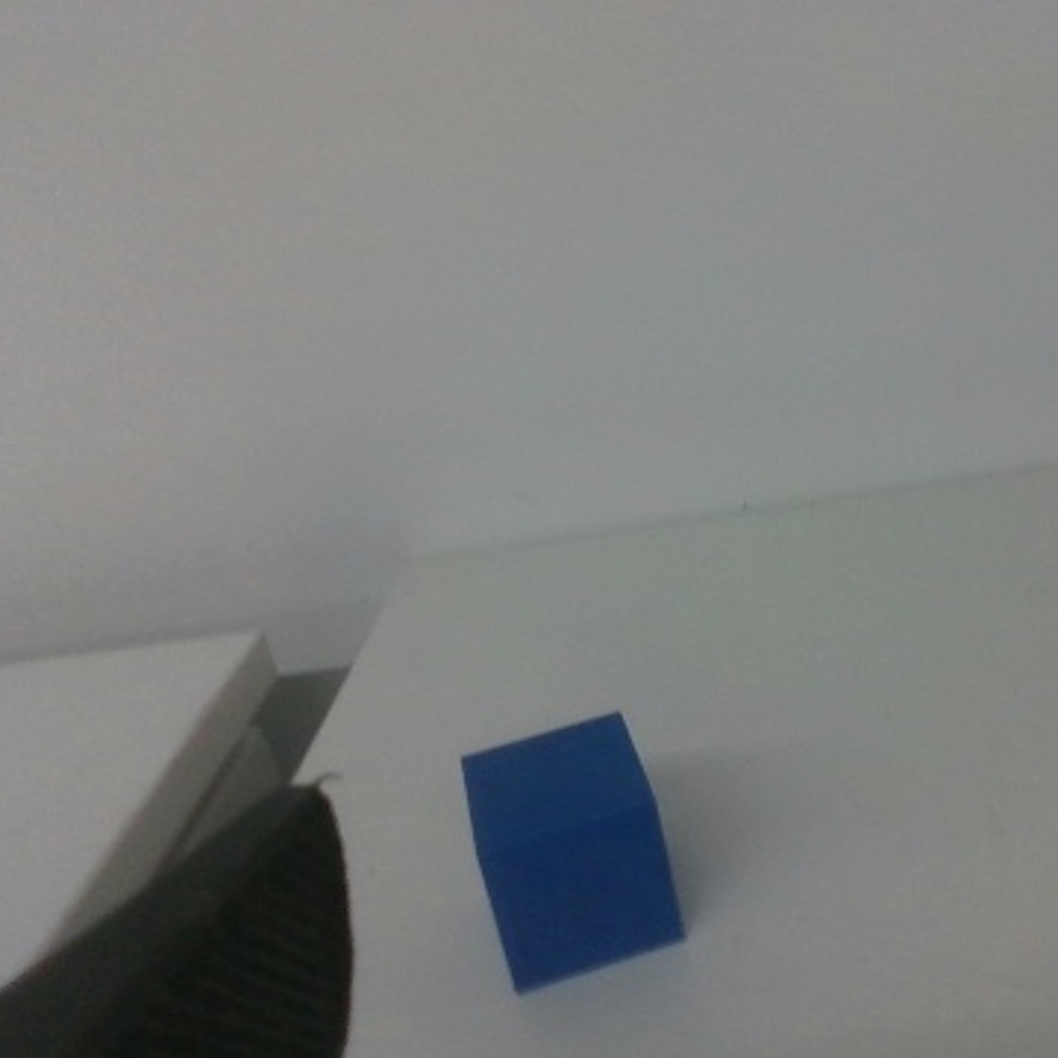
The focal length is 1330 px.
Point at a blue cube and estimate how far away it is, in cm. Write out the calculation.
Pixel: (568, 847)
Endpoints: (539, 736), (605, 962)
Span in pixels = √((605 - 539)² + (962 - 736)²) = 235 px
Physical span ≈ 6.7 cm
Distance from the camera = focal length · physical span / span in pixels = 1330 · 6.7 / 235 = 37.9 cm
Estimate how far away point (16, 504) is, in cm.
65.7
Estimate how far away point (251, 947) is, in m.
0.10
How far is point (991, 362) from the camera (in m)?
0.61
